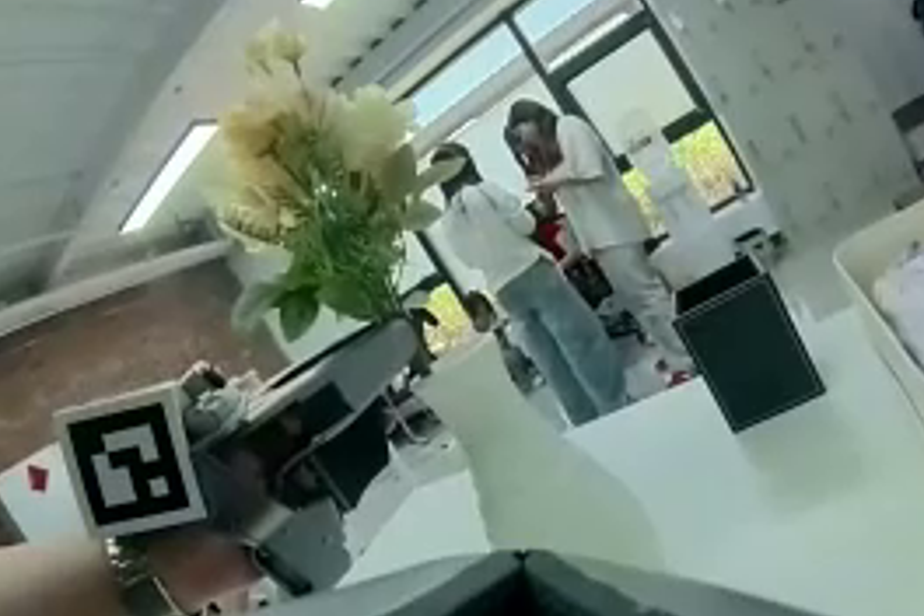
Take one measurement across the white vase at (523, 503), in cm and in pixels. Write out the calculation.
Actual size ≈ 7.6 cm
Opposite edges: (490, 534), (583, 448)
Size in the image = √((583 - 490)² + (534 - 448)²) = 127 px
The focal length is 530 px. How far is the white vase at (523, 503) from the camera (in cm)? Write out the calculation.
Distance from the camera = focal length · actual size / size in the image = 530 · 7.6 / 127 = 31.7 cm
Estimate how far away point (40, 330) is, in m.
3.117
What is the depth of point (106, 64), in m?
2.162
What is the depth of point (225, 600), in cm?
24.1
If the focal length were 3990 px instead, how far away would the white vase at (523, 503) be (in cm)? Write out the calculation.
Distance from the camera = focal length · actual size / size in the image = 3990 · 7.6 / 127 = 238.8 cm
